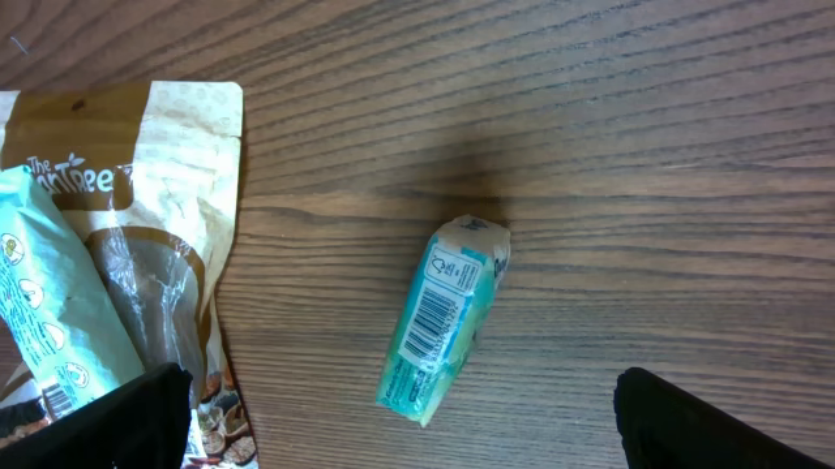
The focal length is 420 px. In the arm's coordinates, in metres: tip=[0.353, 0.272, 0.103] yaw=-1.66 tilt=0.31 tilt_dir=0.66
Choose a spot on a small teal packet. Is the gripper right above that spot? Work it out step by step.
Small teal packet: pixel (465, 259)
Spot straight below the gripper: (446, 304)
Offset right in the image ≈ 0.006 m
Offset up in the image ≈ 0.016 m
Image right, in the arm's axes = (cos(yaw), sin(yaw)) = (cos(-1.66), sin(-1.66)) = (-0.089, -0.996)
Image up, in the arm's axes = (-sin(yaw), cos(yaw)) = (0.996, -0.089)
Move = offset right * image right + offset up * image up = 0.006 * (-0.089, -0.996) + 0.016 * (0.996, -0.089) = (0.015, -0.007) m
Target = tip + move = (0.353, 0.272) + (0.015, -0.007) = (0.368, 0.265) m
Length of the move = sqrt(0.015^2 + (-0.007)^2) = 0.017 m
Lined up (within 0.02 m)? 0.017 < 0.02, so yes
